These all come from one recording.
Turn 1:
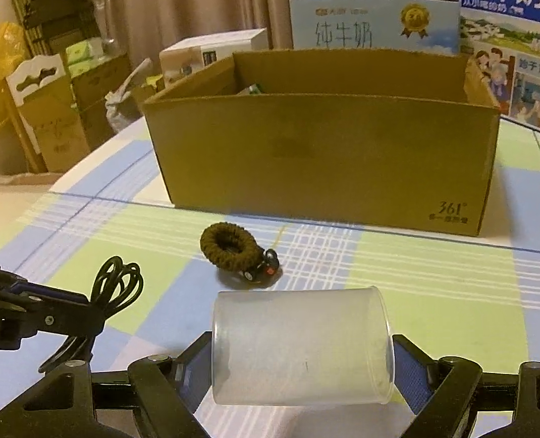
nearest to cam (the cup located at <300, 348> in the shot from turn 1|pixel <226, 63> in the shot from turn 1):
The cup located at <300, 348> in the shot from turn 1.
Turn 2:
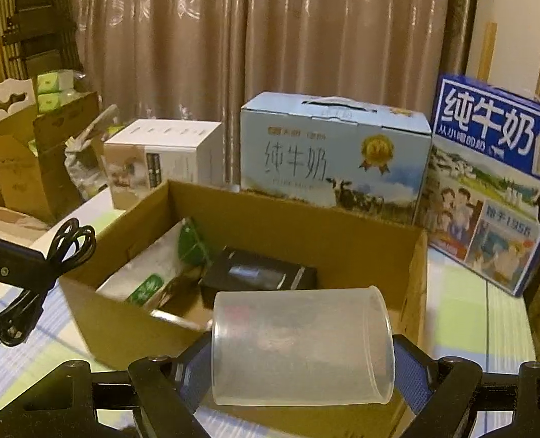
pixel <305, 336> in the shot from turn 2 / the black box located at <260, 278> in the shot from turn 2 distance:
32.9 cm.
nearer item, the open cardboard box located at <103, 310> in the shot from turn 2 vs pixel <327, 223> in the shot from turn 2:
The open cardboard box located at <103, 310> in the shot from turn 2.
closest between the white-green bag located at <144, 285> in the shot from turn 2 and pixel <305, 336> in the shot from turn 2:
Pixel <305, 336> in the shot from turn 2.
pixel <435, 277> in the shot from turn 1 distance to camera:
28.9 cm.
